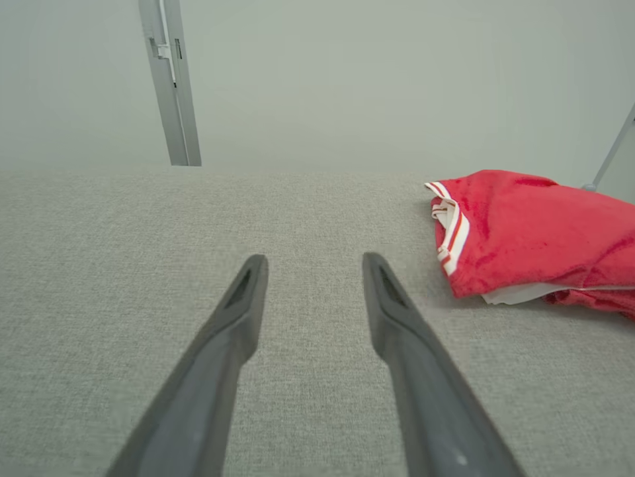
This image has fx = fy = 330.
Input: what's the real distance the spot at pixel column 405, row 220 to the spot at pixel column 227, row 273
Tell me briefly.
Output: Roughly 7.4 in.
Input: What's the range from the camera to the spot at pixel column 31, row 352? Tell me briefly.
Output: The camera is 7.5 in from the spot at pixel column 31, row 352.
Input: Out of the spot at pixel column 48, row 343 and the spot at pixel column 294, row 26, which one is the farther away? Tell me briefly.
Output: The spot at pixel column 294, row 26, I'd say.
